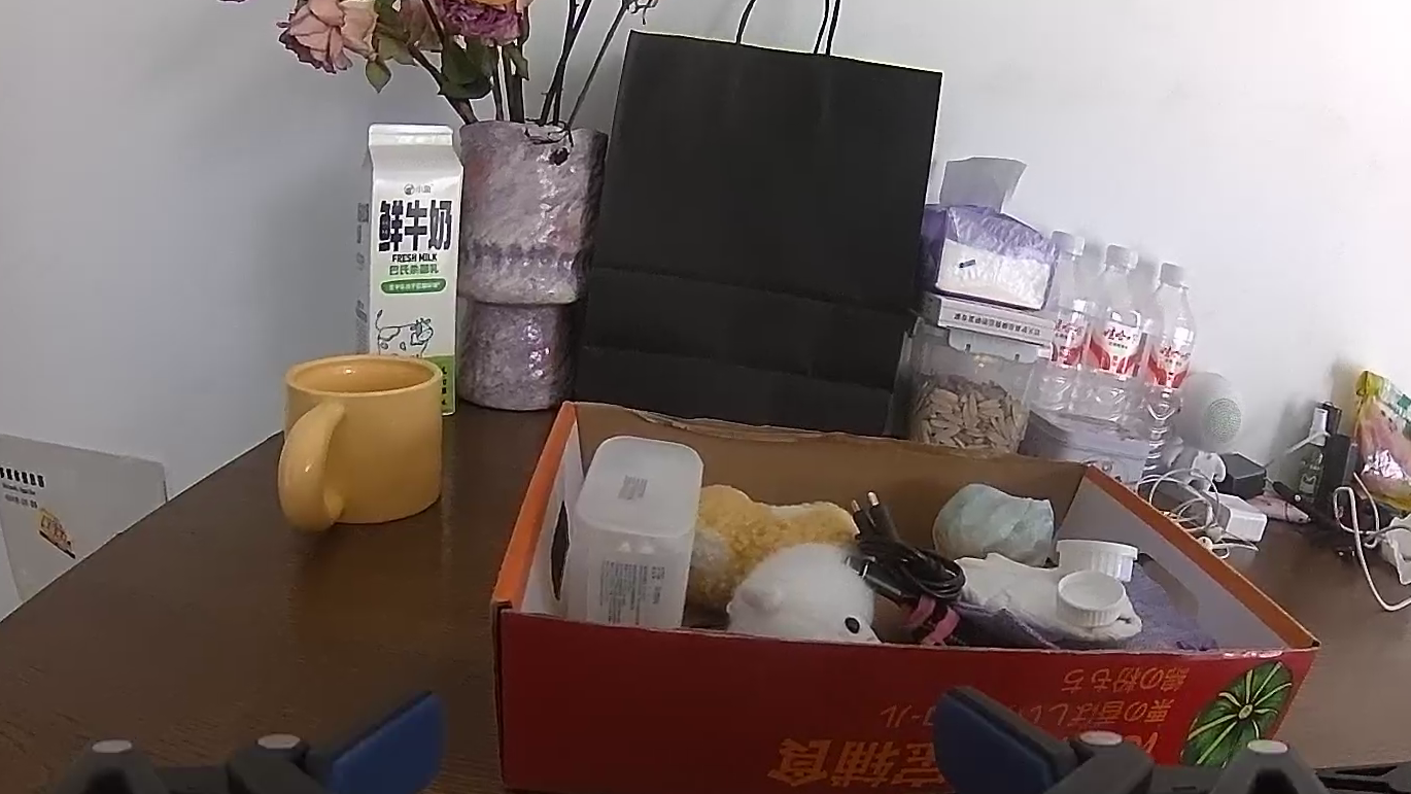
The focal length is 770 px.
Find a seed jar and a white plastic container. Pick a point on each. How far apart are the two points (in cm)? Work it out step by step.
Seed jar: at (969, 395), depth ≈ 59.1 cm
White plastic container: at (634, 529), depth ≈ 25.0 cm
Difference in the image plane ≈ 26.2 cm
Depth difference = 59.1 - 25.0 = 34.1 cm
Total distance = √(difference in the image plane² + depth difference²) = √(26.2² + 34.1²) = 43.0 cm
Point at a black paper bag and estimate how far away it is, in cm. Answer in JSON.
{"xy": [758, 231], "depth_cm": 56.8}
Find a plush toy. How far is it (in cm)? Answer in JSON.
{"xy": [799, 596], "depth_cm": 27.9}
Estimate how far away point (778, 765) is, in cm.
23.3
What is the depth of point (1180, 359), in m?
0.63
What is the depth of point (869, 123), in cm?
52.8
